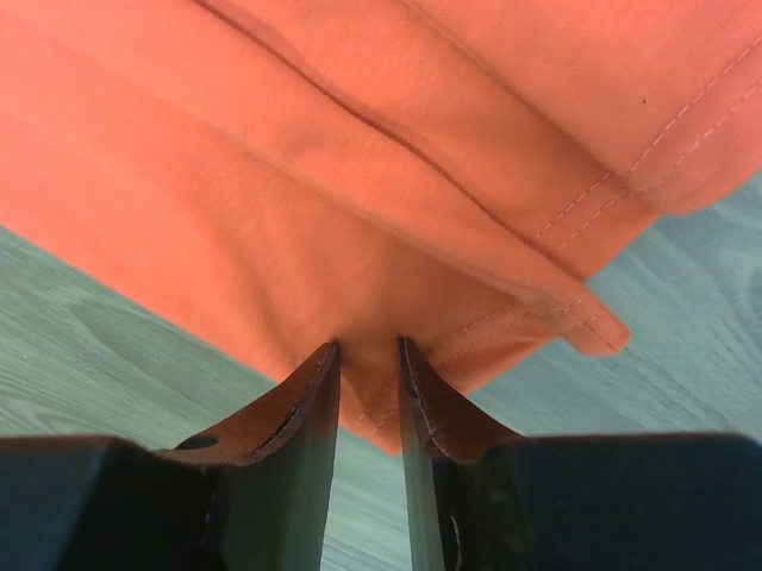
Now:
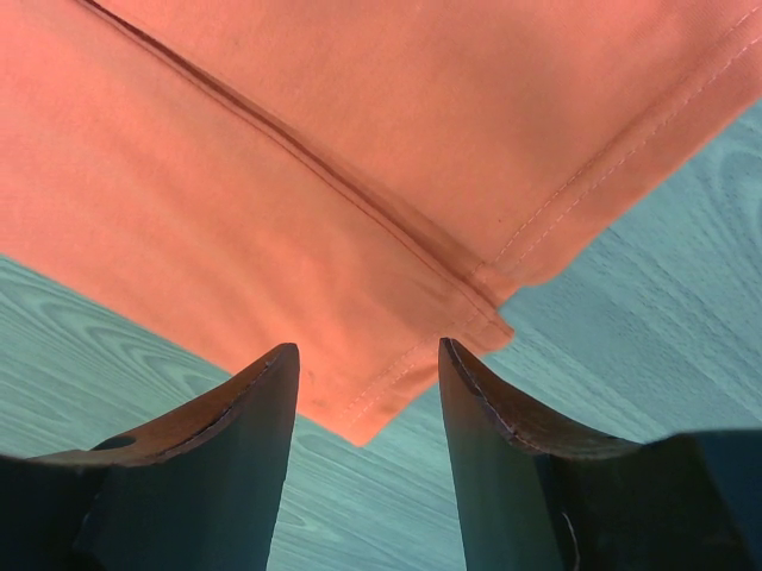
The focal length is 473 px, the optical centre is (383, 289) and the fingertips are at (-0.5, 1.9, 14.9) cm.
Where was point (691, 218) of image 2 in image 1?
[712, 333]
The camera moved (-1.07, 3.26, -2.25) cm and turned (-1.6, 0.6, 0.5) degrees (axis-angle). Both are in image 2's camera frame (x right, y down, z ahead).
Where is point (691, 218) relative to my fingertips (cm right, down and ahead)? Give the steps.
Match in image 1: (712, 333)
Lens distortion: small
Corrected for the turn = (712, 333) rotated by (1.6, -0.6, -0.5) degrees = (704, 317)
Shift in y = 317 - 218 = 99 px
Pixels from centre = 317 - 289 = 28 px
Depth = (focal length * move down - pixels from centre * move ahead) / shift = (473 * 3.26 - 28 * (-2.25)) / 99 = (1541.98 - (-63)) / 99 = 1604.98 / 99 = 16.2 cm
Right of the camera: about 10.7 cm
Down from the camera: about -2.5 cm
From the fingertips = (right, down, depth) - fingertips = (10.7, -2.5, 16.2) - (-0.5, 1.9, 14.9) = (11.2, -4.4, 1.3) cm
Between the fingers? no
